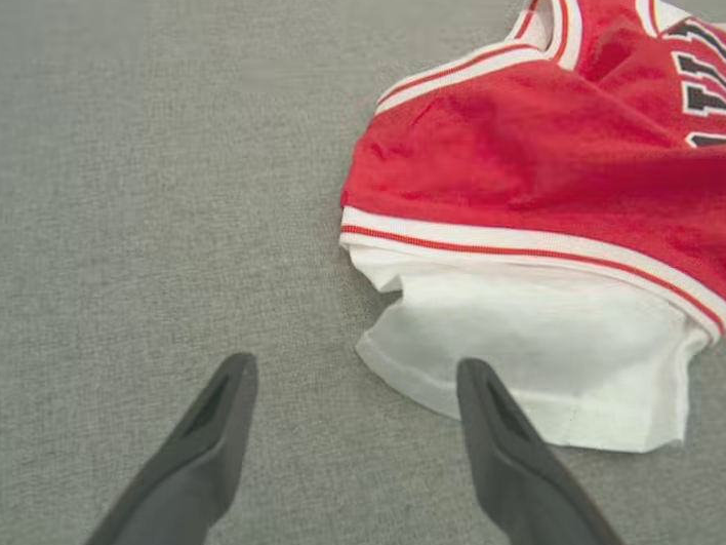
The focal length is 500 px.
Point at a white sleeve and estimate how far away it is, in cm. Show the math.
Pixel: (546, 353)
Endpoints: (361, 336), (689, 370)
Apparent size = √((689 - 361)² + (370 - 336)²) = 330 px
Real size ≈ 12.2 cm
Depth = focal length × real size / apparent size = 500 × 12.2 / 330 = 18.5 cm
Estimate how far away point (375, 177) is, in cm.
21.0
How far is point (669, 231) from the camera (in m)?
0.196
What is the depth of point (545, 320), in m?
0.162
